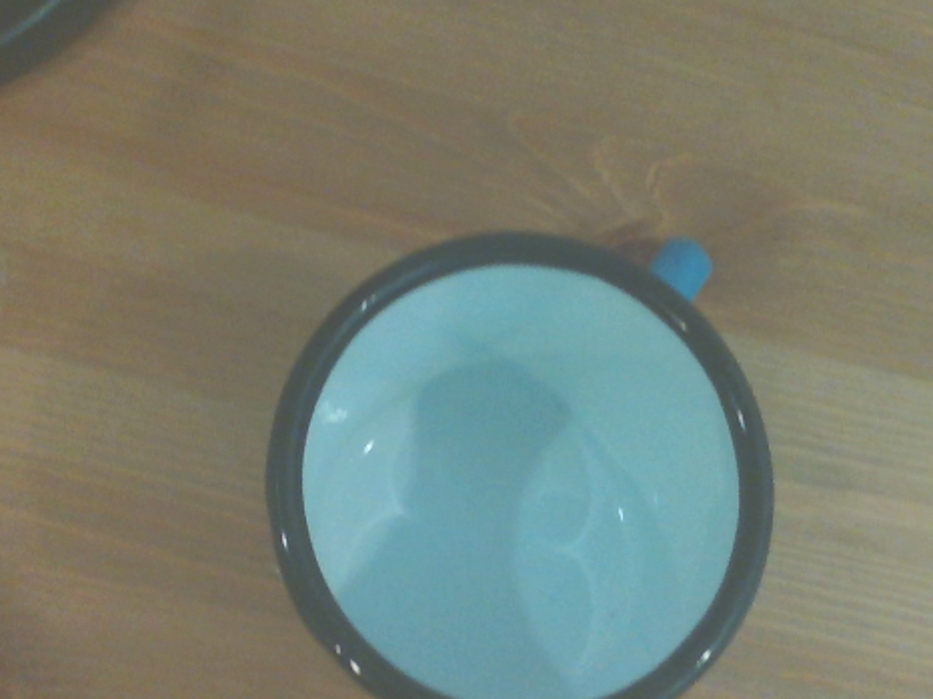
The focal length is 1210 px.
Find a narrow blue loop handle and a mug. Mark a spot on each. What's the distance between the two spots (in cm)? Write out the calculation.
Narrow blue loop handle: pixel (683, 261), depth ≈ 29.9 cm
Mug: pixel (523, 485), depth ≈ 29.4 cm
Offset in the image plane ≈ 6.8 cm
Depth offset = 29.9 - 29.4 = 0.5 cm
Total distance = sqrt(offset in the image plane^2 + depth offset^2) = sqrt(6.8^2 + 0.5^2) = 6.8 cm
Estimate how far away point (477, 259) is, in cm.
22.4
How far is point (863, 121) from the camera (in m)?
0.333
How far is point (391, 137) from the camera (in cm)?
31.7
